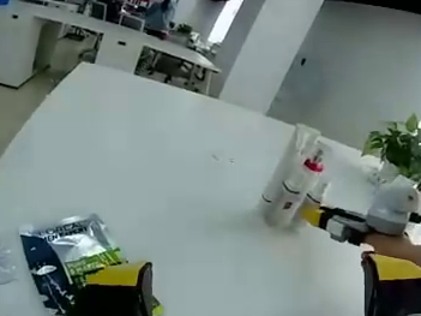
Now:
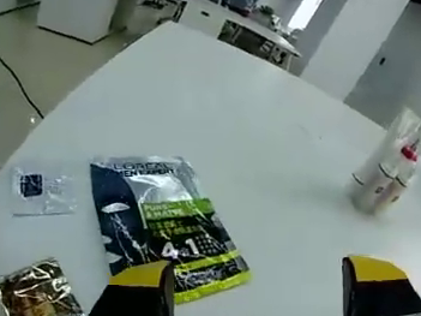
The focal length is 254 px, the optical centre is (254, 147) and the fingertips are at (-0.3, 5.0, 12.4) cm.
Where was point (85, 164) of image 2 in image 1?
[17, 235]
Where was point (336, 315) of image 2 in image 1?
out of view
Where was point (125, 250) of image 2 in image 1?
[59, 304]
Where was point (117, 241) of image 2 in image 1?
[52, 298]
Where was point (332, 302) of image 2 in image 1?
out of view
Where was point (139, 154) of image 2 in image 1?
[59, 217]
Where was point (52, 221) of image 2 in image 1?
[2, 289]
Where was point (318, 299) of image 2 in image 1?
out of view
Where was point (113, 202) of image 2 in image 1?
[43, 265]
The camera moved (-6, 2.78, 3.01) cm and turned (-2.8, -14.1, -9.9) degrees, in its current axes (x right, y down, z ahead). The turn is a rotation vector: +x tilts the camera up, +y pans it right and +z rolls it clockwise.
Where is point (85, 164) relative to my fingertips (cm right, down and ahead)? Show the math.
Match in image 1: (17, 235)
Lens distortion: too large to triangulate
Estimated depth: about 20.6 cm
Right of the camera: about -16.4 cm
Down from the camera: about 1.6 cm
From the fingertips = (right, down, depth) - fingertips = (-16.4, 1.6, 20.6) - (-0.3, 5.0, 12.4) = (-16.1, -3.4, 8.2) cm
Between the fingers? no
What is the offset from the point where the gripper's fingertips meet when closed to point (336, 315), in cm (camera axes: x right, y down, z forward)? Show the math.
Match in image 1: out of view, so can't triangulate
Estimated depth: about 20.7 cm
Right of the camera: about 8.3 cm
Down from the camera: about 17.0 cm
From the fingertips = (right, down, depth) - fingertips = (8.3, 17.0, 20.7) - (-0.3, 5.0, 12.4) = (8.6, 12.0, 8.3) cm
Between the fingers? no
